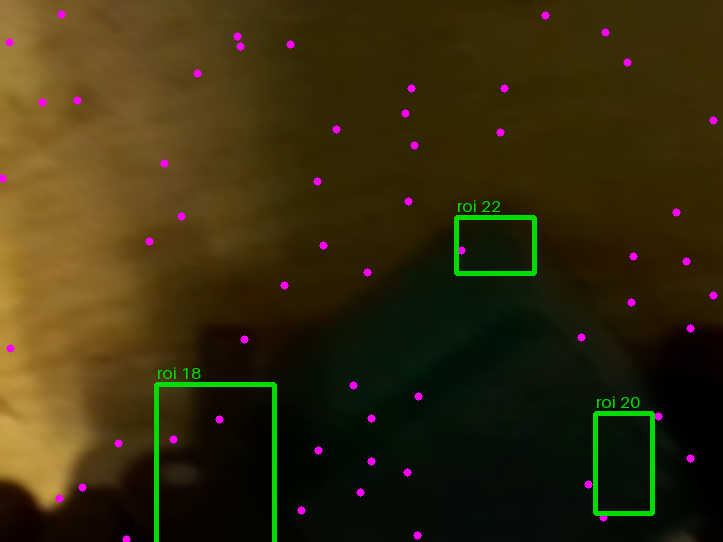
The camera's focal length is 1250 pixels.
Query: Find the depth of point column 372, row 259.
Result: 16.2 cm.
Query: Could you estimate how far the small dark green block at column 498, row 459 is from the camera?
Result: 14.0 cm.
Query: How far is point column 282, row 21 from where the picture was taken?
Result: 15.2 cm.
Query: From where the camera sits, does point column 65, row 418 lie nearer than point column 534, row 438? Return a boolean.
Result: False
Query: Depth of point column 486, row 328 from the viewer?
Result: 13.9 cm.
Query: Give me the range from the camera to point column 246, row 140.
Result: 15.7 cm.
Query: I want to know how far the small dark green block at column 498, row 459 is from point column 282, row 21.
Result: 5.8 cm.
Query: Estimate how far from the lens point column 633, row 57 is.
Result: 15.4 cm.
